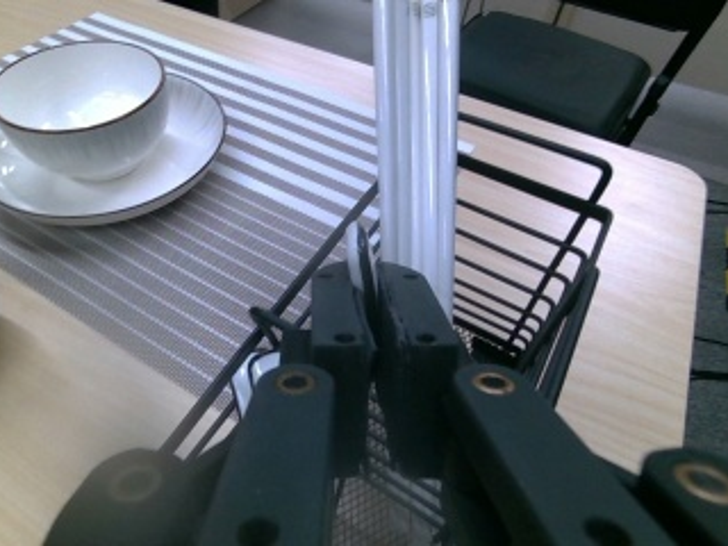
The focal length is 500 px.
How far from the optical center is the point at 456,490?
0.073m

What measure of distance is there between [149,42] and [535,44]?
0.832 m

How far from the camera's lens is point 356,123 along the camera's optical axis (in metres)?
0.437

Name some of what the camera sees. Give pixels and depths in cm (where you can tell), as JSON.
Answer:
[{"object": "basket", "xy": [542, 214], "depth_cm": 38.4}, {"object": "white sticks", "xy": [417, 137], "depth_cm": 18.6}, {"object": "white utensil", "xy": [360, 260]}]

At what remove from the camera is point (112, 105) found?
35.7 centimetres

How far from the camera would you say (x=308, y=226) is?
35.2cm

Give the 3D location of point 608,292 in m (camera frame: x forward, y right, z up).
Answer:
(0.343, 0.161, -0.013)

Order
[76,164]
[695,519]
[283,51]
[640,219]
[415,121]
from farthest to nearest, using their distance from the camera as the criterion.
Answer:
[283,51] → [640,219] → [76,164] → [415,121] → [695,519]

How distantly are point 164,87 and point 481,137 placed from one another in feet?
0.865

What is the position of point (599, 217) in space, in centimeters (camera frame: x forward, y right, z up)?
(18.9, 8.6, 2.1)

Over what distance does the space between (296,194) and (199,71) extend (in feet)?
0.663

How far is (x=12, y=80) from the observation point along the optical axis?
12.65 inches

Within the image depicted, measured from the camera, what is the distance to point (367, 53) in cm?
184.3

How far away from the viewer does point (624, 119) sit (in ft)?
3.098

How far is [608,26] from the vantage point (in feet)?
4.542

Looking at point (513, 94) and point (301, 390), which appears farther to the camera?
point (513, 94)

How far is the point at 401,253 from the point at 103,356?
0.191 meters

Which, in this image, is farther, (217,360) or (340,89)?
(340,89)
